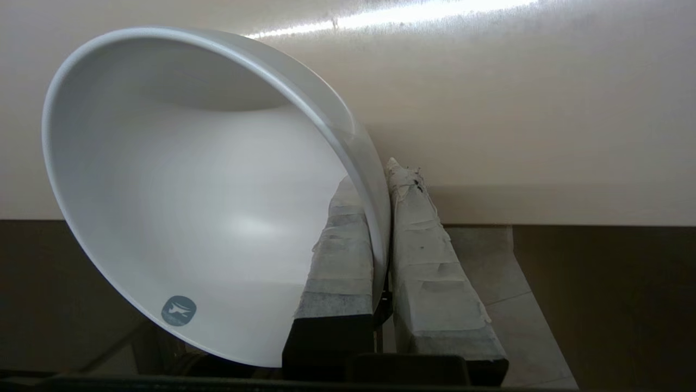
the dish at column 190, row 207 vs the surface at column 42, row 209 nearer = The dish at column 190, row 207.
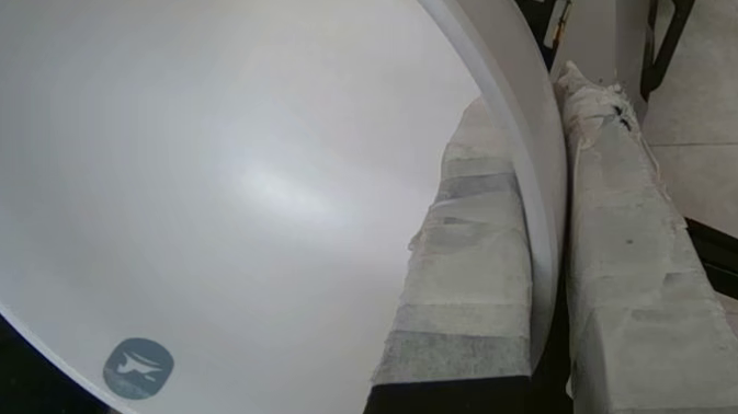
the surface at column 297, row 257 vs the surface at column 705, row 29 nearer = The surface at column 297, row 257.
